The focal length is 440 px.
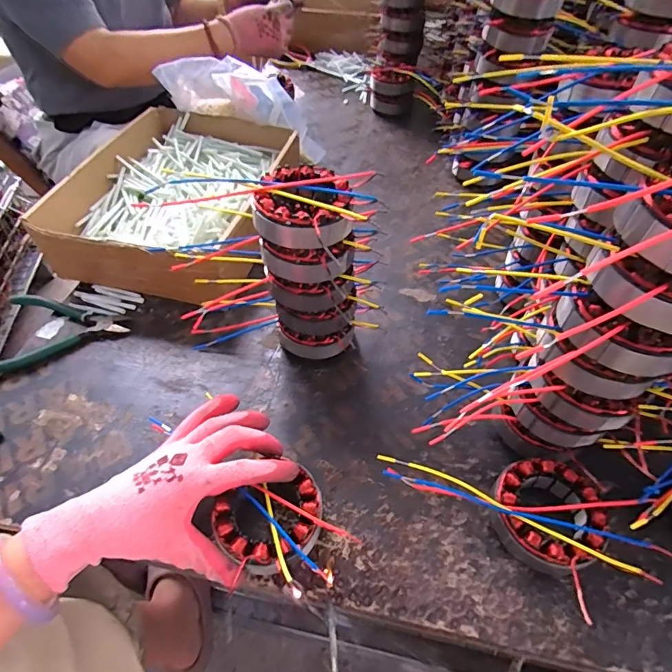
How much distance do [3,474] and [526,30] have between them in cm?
77.5

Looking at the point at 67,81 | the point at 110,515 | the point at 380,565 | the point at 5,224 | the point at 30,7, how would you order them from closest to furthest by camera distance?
the point at 110,515 < the point at 380,565 < the point at 30,7 < the point at 67,81 < the point at 5,224

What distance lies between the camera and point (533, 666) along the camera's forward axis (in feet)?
2.00

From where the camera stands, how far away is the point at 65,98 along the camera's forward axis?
2.783 feet

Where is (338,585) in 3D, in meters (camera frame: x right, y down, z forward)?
(0.002, 0.198, 0.350)

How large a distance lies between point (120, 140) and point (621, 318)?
25.74 inches

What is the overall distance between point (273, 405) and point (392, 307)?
0.19 m

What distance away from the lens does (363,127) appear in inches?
33.73

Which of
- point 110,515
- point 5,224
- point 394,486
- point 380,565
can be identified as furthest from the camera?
point 5,224

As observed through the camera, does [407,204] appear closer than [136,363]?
No

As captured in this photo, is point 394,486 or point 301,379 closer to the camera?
point 394,486

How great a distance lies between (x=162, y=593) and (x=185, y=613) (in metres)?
0.04

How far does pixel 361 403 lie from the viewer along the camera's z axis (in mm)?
459

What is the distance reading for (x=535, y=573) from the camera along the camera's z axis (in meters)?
0.36

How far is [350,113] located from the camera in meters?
0.89

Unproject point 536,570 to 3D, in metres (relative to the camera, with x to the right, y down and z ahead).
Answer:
(0.162, 0.189, 0.355)

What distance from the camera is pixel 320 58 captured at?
103.2 centimetres

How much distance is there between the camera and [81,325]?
0.51m

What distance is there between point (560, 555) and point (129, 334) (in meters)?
0.47

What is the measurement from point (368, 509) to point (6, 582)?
261 millimetres

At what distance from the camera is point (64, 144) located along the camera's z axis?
2.882 ft

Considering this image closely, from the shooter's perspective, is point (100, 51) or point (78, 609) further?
point (100, 51)

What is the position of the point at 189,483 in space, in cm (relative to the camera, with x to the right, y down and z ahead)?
(-10.8, 10.8, 32.5)
